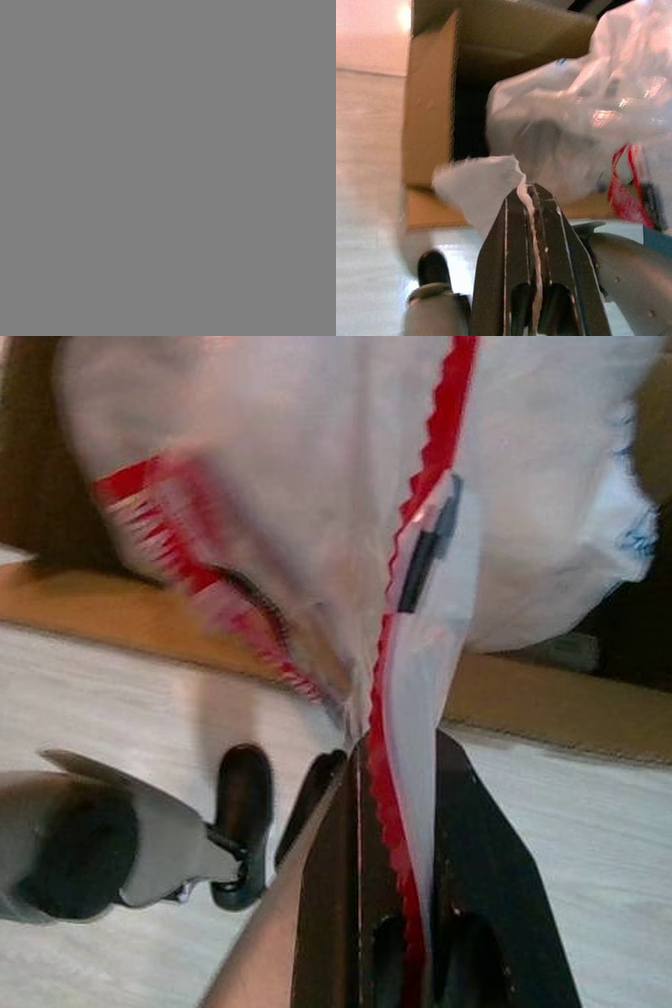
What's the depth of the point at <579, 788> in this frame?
60.9 cm
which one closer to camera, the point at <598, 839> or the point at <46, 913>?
the point at <46, 913>
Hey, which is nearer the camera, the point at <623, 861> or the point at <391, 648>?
the point at <391, 648>
